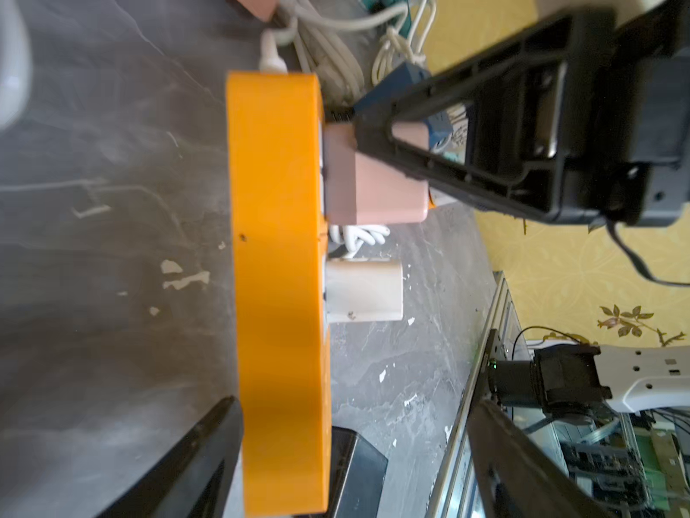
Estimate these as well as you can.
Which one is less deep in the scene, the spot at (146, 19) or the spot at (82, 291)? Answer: spot at (82, 291)
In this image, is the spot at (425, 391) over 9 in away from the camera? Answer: Yes.
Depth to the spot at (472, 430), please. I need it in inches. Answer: 3.6
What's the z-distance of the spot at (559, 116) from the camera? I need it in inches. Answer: 4.0
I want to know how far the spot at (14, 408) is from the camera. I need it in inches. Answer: 4.2
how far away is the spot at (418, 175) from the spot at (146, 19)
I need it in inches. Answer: 7.1
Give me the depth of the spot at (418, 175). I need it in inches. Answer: 4.5
